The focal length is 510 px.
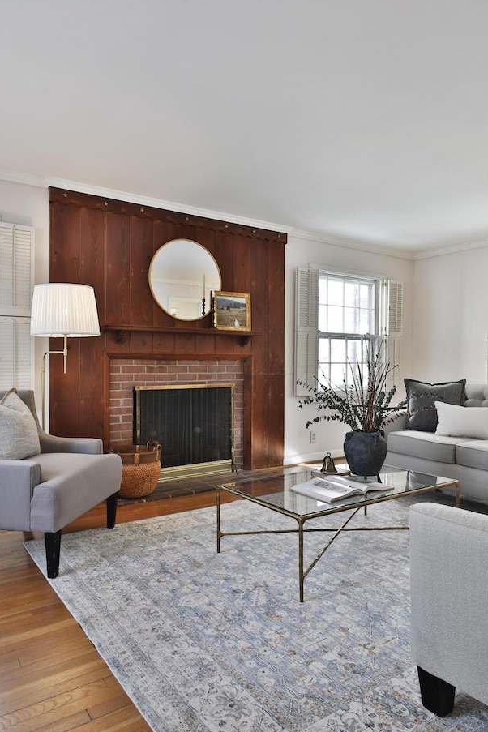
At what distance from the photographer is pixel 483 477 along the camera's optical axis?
3.60m

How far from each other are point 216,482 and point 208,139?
108 inches

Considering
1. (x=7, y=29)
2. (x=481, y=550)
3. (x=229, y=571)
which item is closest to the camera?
(x=481, y=550)

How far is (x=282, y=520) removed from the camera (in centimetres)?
342

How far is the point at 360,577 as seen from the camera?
2.50m

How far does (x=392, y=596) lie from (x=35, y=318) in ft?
8.71

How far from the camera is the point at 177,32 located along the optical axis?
2.11 m

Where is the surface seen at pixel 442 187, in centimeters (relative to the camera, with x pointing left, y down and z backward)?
(-155, -140, -399)

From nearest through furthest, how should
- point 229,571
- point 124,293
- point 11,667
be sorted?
point 11,667
point 229,571
point 124,293

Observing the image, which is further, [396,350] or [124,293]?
[396,350]

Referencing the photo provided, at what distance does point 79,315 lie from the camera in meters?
3.32

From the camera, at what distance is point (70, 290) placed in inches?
130

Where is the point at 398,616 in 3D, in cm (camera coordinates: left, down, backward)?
(-64, 104, -212)

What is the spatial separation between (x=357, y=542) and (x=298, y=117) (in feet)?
8.05

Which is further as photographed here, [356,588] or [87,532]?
[87,532]

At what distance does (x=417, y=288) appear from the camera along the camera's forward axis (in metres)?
6.35

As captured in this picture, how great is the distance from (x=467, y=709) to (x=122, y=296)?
353cm

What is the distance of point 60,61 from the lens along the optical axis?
233cm

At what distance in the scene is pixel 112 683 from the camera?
170cm

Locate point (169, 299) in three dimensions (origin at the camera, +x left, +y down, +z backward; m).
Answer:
(0.65, -0.57, -4.40)

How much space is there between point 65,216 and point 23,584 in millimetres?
2672

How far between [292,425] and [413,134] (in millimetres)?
3020

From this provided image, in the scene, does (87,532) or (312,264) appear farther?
(312,264)
